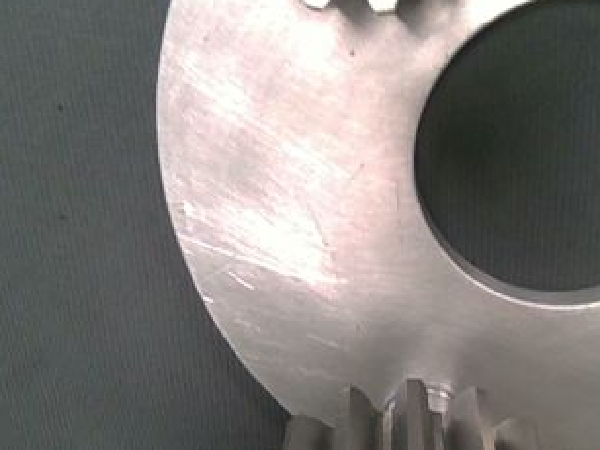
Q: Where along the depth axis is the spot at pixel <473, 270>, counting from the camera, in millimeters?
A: From the lens, the spot at pixel <473, 270> is about 136 mm away.
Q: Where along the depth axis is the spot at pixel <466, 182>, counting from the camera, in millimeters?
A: From the lens, the spot at pixel <466, 182> is about 134 mm away.
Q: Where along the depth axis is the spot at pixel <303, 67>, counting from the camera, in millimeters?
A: From the lens, the spot at pixel <303, 67> is about 128 mm away.
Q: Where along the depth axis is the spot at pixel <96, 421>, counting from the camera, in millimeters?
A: From the lens, the spot at pixel <96, 421> is about 162 mm away.
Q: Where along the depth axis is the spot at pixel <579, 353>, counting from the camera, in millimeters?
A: From the lens, the spot at pixel <579, 353> is about 133 mm away.
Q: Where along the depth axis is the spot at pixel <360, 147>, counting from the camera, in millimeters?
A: From the lens, the spot at pixel <360, 147> is about 130 mm away.
